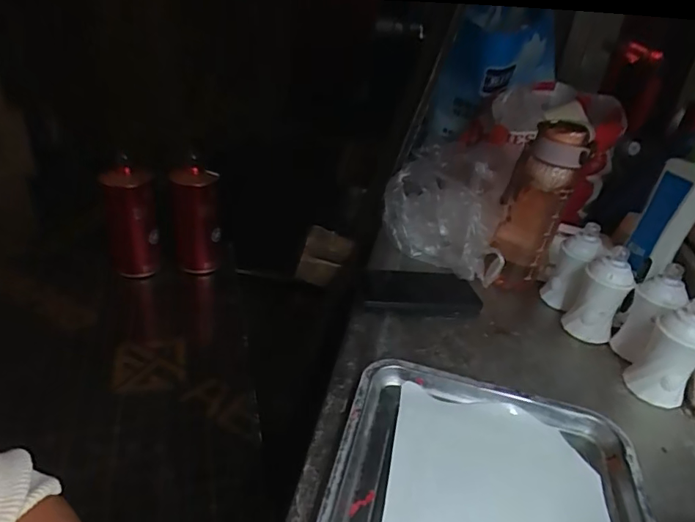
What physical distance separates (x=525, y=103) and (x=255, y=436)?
0.77 meters

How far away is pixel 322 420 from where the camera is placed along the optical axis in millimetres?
449

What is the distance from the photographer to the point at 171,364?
0.70 metres

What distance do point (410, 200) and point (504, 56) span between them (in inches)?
14.78

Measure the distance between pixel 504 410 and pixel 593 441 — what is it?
0.08 m

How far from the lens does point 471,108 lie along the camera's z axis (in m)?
0.99

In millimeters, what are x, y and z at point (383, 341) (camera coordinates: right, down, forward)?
(41, 92, 570)

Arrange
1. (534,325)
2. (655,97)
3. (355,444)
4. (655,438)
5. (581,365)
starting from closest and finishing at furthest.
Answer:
(355,444)
(655,438)
(581,365)
(534,325)
(655,97)

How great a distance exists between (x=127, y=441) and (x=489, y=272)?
1.645 ft

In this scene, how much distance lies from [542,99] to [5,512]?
1.02 metres

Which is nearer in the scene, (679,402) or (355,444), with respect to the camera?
(355,444)

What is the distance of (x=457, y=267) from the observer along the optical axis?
0.68 m

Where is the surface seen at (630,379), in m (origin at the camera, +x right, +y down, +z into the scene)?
(0.316, 0.132, 0.552)

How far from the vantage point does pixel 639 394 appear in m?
0.54

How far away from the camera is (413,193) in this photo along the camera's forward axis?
0.73m

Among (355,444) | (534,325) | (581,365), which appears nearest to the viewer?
(355,444)

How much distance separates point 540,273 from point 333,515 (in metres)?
0.50

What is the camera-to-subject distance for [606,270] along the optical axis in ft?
1.93

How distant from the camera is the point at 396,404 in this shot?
0.49 meters

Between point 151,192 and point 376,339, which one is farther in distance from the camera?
point 151,192

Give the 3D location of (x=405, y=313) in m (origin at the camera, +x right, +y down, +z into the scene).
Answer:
(0.073, 0.066, 0.620)

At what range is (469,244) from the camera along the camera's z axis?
26.37 inches

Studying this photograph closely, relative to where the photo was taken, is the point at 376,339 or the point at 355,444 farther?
the point at 376,339
